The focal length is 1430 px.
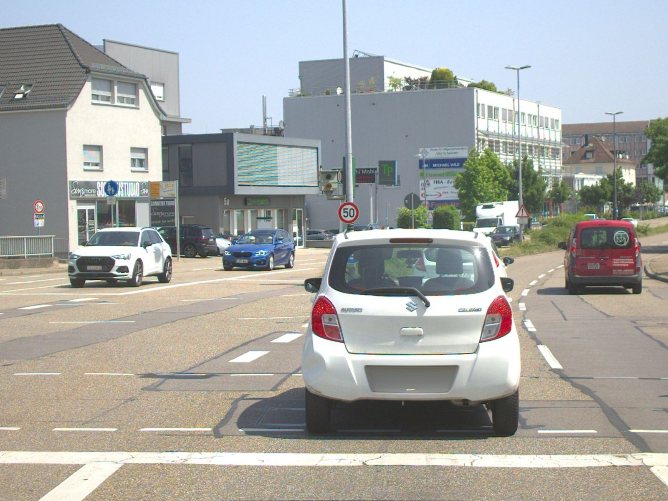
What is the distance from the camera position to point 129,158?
7640 cm

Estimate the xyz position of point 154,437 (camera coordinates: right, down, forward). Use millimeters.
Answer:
(-1332, 1380, 10627)

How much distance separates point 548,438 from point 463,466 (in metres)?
1.44

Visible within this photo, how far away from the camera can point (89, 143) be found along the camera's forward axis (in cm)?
7255

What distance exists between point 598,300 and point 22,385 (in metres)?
19.1

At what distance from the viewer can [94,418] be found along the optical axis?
1170cm

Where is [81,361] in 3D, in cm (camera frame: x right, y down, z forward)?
(-293, 128, 1657)

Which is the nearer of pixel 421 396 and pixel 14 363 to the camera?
pixel 421 396

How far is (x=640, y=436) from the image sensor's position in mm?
10706

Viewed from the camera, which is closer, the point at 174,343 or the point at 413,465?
the point at 413,465

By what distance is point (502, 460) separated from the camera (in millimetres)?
9621

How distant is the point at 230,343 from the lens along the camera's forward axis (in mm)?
19177

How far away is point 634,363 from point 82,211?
5768 centimetres

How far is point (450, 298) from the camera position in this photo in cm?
1039

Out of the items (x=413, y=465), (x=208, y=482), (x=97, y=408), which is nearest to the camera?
(x=208, y=482)

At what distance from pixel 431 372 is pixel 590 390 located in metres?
4.12

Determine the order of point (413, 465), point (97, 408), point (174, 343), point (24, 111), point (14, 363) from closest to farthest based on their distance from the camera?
point (413, 465)
point (97, 408)
point (14, 363)
point (174, 343)
point (24, 111)

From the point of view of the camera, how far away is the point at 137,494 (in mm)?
8370

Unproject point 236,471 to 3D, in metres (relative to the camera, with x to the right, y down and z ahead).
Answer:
(-0.62, 1.40, 9.14)

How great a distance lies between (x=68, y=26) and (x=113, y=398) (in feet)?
220

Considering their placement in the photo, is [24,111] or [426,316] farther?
[24,111]

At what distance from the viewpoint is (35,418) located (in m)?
11.7

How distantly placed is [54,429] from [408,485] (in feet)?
11.3
